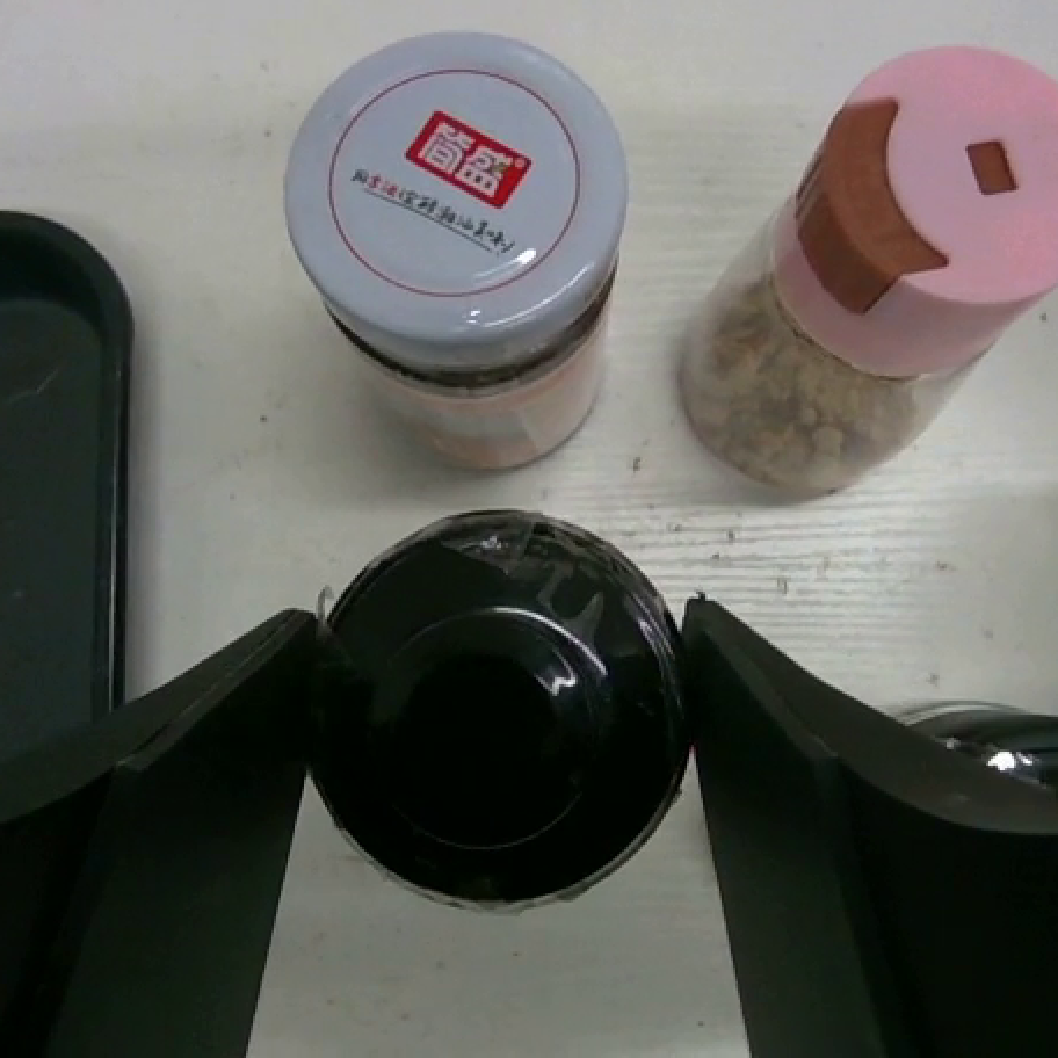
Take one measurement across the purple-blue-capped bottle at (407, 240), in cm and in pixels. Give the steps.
Real size ~ 5.8 cm
Opposite edges: (288, 224), (614, 269)
Apparent size = sqrt((614 - 288)**2 + (269 - 224)**2) = 329 px
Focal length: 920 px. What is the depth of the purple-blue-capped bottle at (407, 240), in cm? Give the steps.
Distance from the camera = focal length * real size / apparent size = 920 * 5.8 / 329 = 16.2 cm
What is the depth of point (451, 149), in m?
0.161
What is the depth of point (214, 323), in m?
0.257
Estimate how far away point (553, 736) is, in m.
0.118
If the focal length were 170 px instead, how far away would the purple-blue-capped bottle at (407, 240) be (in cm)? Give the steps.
Distance from the camera = focal length * real size / apparent size = 170 * 5.8 / 329 = 3.0 cm
